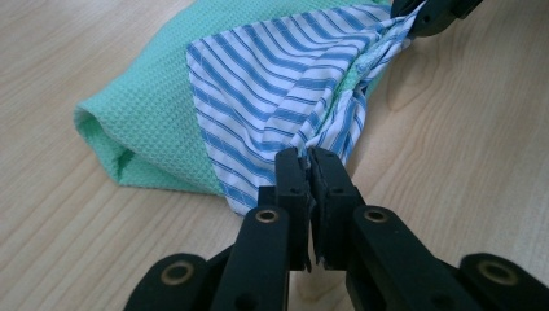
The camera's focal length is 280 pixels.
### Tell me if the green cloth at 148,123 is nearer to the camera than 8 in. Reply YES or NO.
YES.

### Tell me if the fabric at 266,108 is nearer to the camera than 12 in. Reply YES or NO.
YES.

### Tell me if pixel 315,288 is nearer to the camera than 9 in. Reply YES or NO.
YES.

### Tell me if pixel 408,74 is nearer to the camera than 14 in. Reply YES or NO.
YES.

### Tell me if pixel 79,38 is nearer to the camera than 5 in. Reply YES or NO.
NO.

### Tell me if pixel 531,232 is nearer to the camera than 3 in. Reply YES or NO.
NO.

